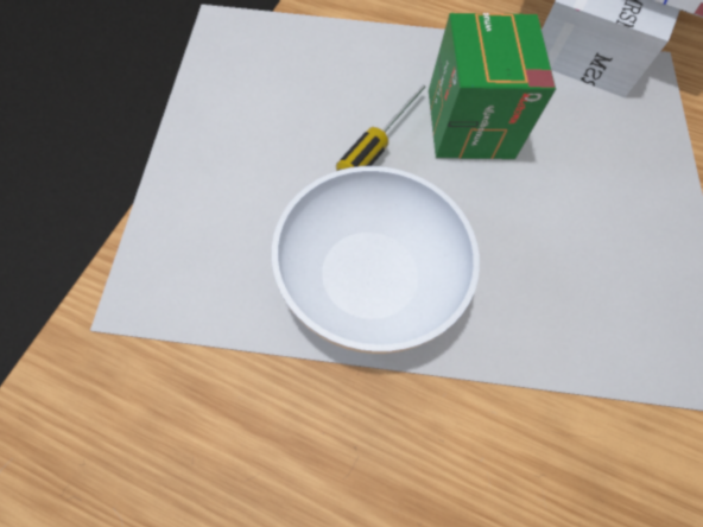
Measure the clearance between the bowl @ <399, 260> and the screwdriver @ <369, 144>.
1.4 cm
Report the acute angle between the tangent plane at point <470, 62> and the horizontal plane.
0 degrees
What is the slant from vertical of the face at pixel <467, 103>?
0 degrees
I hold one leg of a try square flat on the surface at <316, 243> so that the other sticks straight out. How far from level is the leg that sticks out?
58 degrees
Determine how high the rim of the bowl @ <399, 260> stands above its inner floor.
3.1 cm
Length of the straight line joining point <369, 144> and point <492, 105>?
7.9 cm
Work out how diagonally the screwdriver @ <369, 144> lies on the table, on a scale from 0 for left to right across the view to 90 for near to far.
55 degrees
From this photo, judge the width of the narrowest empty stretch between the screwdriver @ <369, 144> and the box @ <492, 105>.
0.4 cm
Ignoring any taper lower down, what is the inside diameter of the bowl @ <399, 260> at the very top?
11.1 cm
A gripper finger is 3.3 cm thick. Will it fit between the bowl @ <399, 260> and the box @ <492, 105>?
yep
